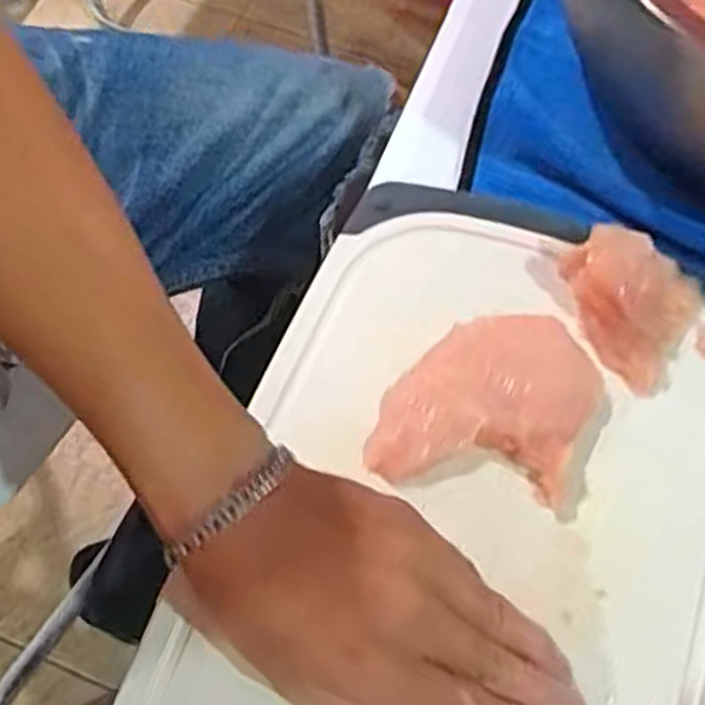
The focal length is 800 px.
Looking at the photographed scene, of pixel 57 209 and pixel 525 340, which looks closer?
pixel 57 209

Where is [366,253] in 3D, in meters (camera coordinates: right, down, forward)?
(0.007, -0.051, 0.416)

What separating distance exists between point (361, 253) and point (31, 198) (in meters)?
0.178

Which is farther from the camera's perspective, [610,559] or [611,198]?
[611,198]

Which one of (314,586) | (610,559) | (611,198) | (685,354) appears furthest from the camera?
(611,198)

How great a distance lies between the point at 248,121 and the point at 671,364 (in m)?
0.281

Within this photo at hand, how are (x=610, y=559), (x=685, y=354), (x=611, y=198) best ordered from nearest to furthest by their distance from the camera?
1. (x=610, y=559)
2. (x=685, y=354)
3. (x=611, y=198)

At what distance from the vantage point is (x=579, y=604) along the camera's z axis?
0.349m

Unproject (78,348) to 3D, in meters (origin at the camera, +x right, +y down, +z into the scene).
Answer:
(-0.101, -0.001, 0.292)

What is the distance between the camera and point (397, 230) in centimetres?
42.5

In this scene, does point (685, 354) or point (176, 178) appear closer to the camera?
point (685, 354)

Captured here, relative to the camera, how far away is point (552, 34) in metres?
0.468

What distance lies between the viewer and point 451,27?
0.643 m

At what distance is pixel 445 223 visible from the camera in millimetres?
430

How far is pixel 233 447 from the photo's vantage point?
299 mm

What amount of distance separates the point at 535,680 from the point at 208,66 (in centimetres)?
38.1

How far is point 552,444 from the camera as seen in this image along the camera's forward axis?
0.362 metres

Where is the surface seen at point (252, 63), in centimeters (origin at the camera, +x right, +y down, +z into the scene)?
(-6.3, -18.1, 50.2)

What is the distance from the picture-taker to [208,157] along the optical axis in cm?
47.6

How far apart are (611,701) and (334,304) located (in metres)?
0.220

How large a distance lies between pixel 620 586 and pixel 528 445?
73 mm

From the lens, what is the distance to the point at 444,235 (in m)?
0.426

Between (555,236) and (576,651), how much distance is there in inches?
8.26
